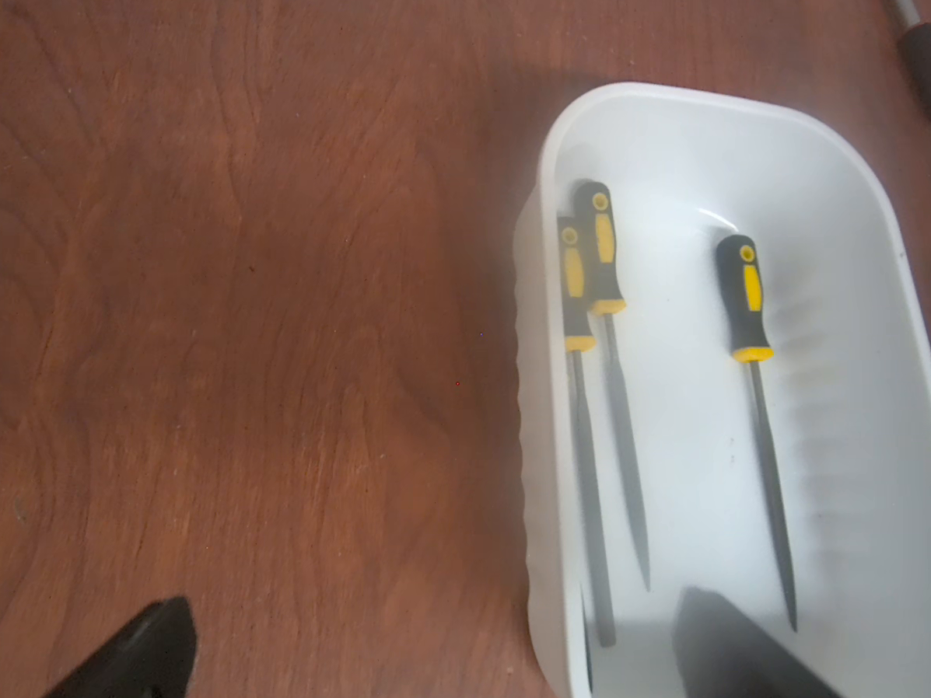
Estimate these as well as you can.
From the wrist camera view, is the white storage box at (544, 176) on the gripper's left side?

Nope

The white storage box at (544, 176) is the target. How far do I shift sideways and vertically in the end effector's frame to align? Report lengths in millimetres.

40 millimetres to the right, 37 millimetres up.

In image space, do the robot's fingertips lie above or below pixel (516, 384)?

Below.

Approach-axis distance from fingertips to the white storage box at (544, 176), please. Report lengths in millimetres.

About 149 millimetres.

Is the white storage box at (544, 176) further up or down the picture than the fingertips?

Up.

